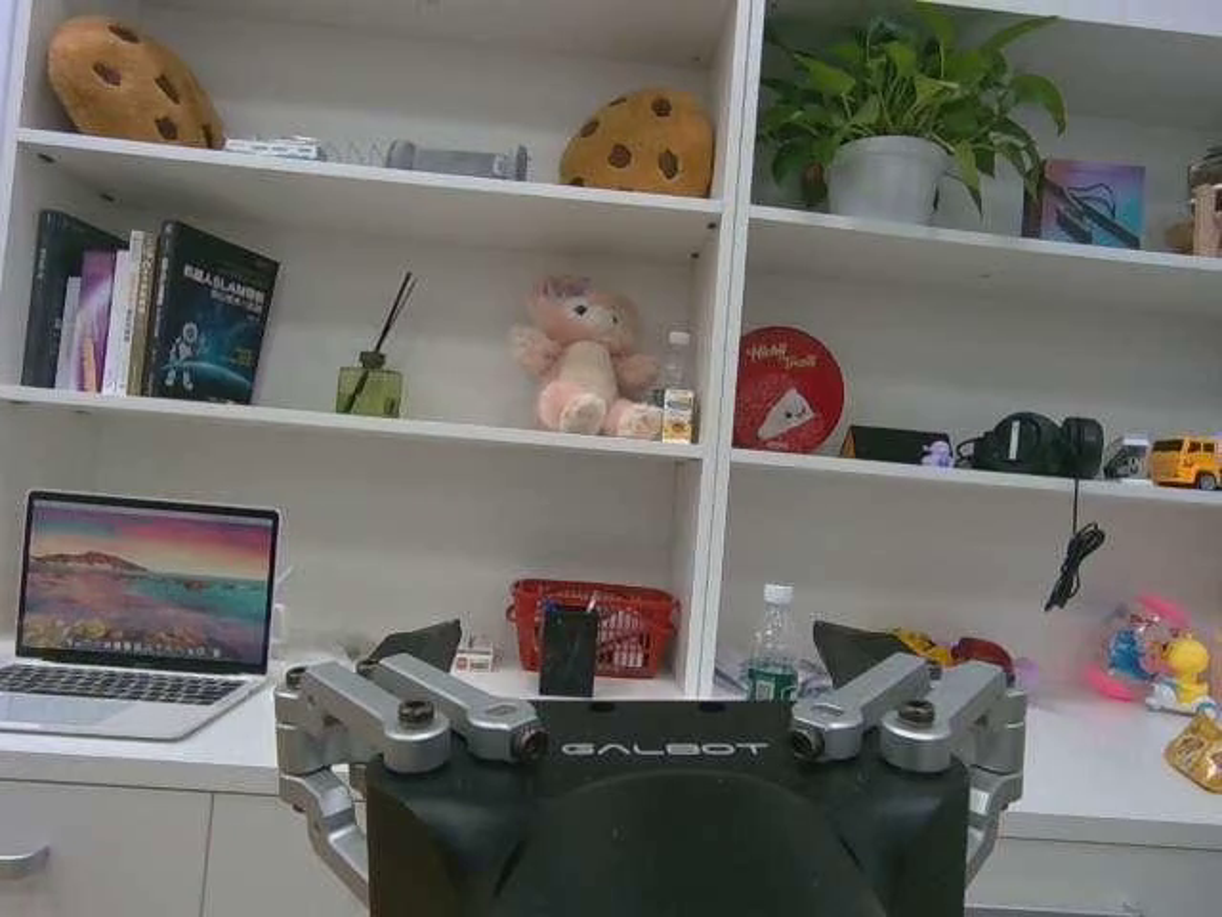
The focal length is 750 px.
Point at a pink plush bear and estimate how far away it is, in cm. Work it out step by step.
Position in the image: (579, 342)
Edges: (516, 358), (652, 358)
Span in pixels = 652 - 516 = 136 px
Real span ≈ 20.8 cm
Depth = focal length × real span / span in pixels = 750 × 20.8 / 136 = 114.7 cm
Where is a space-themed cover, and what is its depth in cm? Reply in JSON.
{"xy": [214, 285], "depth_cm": 109.1}
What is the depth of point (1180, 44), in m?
1.044
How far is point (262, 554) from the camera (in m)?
0.875
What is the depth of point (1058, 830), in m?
0.715
